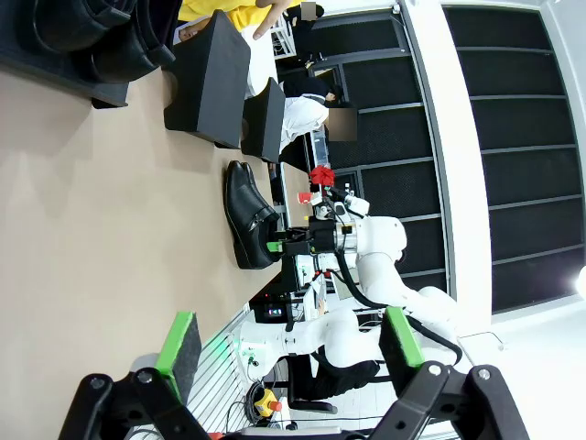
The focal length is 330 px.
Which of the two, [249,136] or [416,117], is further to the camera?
[416,117]

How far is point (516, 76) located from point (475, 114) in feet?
3.395

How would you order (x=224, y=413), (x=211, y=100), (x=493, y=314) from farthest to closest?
(x=493, y=314), (x=224, y=413), (x=211, y=100)

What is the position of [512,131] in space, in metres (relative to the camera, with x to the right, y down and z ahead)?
(3.296, -1.399, 4.066)

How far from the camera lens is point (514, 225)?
421.0 cm

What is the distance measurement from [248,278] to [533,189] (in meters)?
4.987

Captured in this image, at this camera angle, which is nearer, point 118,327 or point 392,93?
point 118,327

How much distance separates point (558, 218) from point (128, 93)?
565.3cm

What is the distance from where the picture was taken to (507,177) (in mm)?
4165

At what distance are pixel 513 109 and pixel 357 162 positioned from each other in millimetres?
2663

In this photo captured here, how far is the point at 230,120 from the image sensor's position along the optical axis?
668mm

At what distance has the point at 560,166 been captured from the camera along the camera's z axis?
12.749 feet

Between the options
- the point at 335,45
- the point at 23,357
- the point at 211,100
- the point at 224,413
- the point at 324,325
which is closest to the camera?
the point at 23,357

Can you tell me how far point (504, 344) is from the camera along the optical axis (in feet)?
12.653

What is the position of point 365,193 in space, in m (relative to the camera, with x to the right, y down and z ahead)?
(1.160, -0.491, 5.126)

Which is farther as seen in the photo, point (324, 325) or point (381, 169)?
point (381, 169)

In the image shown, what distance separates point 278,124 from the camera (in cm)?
107.6

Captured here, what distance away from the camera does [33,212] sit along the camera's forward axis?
0.256 meters

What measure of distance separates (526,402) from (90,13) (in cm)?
434.7

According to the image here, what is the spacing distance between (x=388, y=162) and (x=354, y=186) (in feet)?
2.151

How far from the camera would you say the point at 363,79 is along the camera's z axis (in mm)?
4901

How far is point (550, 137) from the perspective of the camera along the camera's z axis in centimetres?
388.2

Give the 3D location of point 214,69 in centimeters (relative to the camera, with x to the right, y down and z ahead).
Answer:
(-14.1, -28.4, 54.9)
